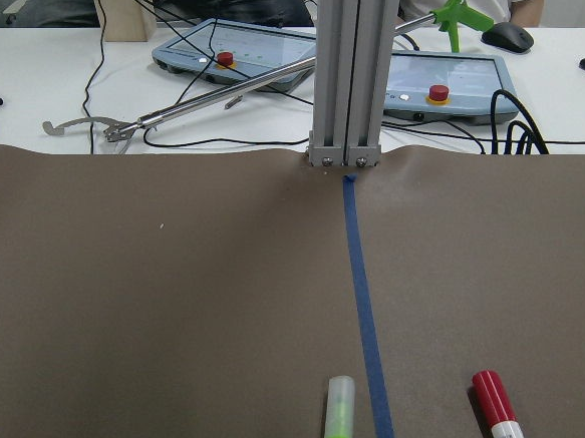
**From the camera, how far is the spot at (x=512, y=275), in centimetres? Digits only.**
35.2

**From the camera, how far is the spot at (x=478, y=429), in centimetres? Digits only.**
26.4

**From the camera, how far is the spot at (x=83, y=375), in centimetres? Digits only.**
28.9

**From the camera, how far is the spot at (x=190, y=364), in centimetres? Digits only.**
29.5

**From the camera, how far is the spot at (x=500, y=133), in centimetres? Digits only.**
70.8

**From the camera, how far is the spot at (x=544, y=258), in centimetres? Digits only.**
36.5

